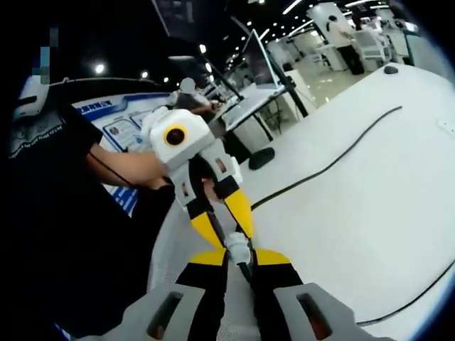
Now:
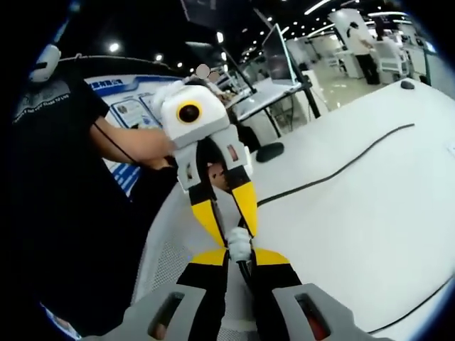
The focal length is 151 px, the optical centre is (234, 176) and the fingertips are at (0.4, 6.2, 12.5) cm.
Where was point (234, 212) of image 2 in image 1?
[230, 220]
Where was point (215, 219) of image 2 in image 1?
[213, 230]
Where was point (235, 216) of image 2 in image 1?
[232, 223]
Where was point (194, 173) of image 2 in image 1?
[189, 190]
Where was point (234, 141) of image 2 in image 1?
[221, 154]
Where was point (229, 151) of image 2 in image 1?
[218, 164]
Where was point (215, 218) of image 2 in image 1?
[214, 228]
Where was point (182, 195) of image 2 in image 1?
[181, 211]
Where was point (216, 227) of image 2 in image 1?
[215, 237]
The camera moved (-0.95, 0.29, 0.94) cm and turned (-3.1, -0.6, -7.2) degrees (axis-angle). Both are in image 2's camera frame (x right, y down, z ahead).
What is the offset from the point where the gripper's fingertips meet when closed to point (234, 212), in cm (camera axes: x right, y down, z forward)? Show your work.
Match in image 1: (230, 220)
Lens distortion: small
Corrected for the turn = (230, 220) rotated by (3.1, 0.6, 7.2) degrees = (227, 211)
Disparity in x = 227 - 234 = -7 px, too small to triangulate
Estimated depth ≈ 34.9 cm
Right of the camera ≈ 0.0 cm
Down from the camera ≈ 8.5 cm
Offset = (right, down, depth) - fingertips = (0.0, 8.5, 34.9) - (0.4, 6.2, 12.5) = (-0.4, 2.3, 22.4) cm
Would closing now pinch that exact spot? no
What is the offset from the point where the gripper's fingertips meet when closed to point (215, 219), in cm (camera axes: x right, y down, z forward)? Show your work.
Match in image 1: (213, 230)
Lens distortion: small
Corrected for the turn = (213, 230) rotated by (3.1, 0.6, 7.2) degrees = (209, 218)
Disparity in x = 209 - 215 = -6 px, too small to triangulate
Estimated depth ≈ 14.4 cm
Right of the camera ≈ -1.9 cm
Down from the camera ≈ 4.3 cm
Offset = (right, down, depth) - fingertips = (-1.9, 4.3, 14.4) - (0.4, 6.2, 12.5) = (-2.3, -1.9, 1.9) cm
Would closing now pinch that exact spot? no
